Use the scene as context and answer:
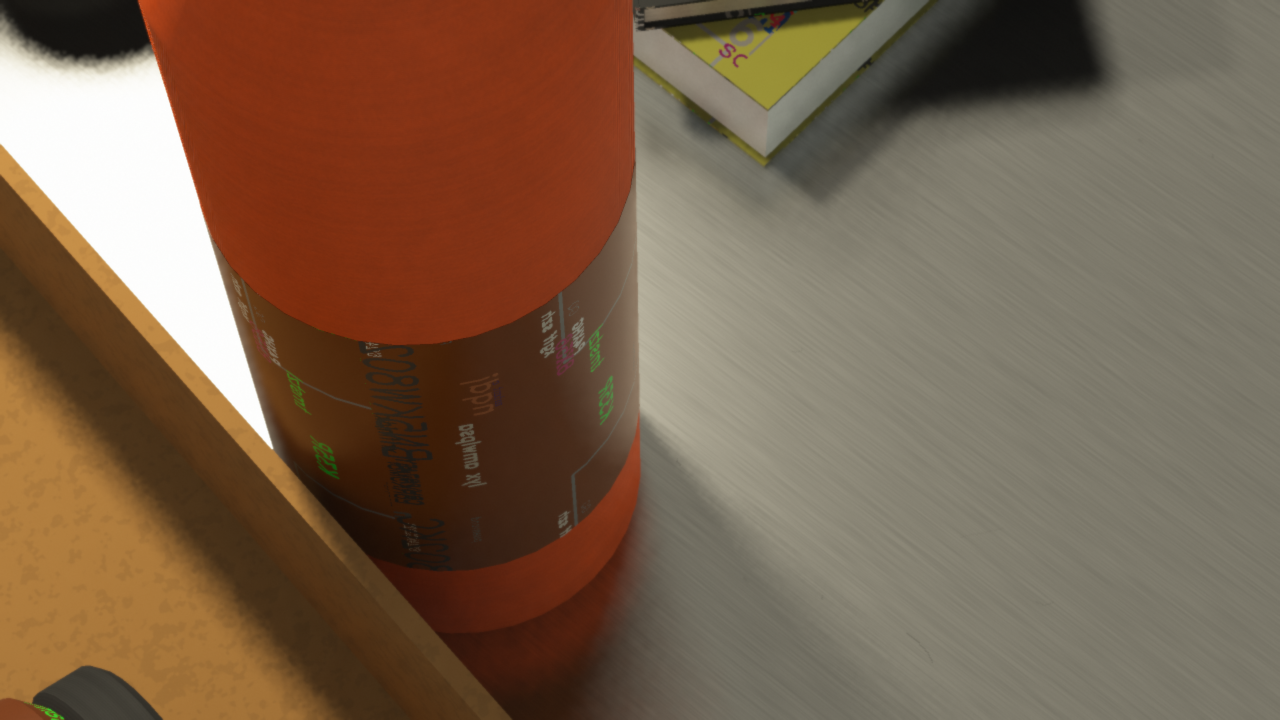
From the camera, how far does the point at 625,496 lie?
2.181 feet

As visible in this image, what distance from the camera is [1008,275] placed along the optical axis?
0.715 metres

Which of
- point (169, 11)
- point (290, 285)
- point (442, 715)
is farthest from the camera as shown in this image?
point (442, 715)

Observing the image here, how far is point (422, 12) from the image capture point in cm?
45.2

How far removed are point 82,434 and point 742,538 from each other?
167 millimetres

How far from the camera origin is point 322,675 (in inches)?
26.16

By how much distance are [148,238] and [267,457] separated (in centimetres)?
13.1

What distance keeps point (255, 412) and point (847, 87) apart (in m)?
0.180

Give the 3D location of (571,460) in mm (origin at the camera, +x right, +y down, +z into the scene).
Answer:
(-15, 22, 609)

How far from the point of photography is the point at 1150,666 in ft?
2.189

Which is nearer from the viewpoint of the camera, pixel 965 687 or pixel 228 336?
pixel 965 687

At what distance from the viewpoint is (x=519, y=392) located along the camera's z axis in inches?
22.17

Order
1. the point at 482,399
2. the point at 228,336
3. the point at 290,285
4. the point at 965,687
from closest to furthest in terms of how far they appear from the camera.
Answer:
1. the point at 290,285
2. the point at 482,399
3. the point at 965,687
4. the point at 228,336

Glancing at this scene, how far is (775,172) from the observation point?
2.393ft

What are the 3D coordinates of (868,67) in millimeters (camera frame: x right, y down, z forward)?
(61, -78, 743)

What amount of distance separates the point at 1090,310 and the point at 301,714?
22.5 cm

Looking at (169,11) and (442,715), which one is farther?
(442,715)

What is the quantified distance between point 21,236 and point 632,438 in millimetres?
160

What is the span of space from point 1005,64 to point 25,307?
10.47 inches

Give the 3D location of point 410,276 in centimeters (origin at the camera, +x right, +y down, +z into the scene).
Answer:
(-4.2, -1.5, 50.9)

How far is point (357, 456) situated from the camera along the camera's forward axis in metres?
0.586

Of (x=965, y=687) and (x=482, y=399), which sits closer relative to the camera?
(x=482, y=399)

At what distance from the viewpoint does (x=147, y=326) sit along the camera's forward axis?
0.626 meters
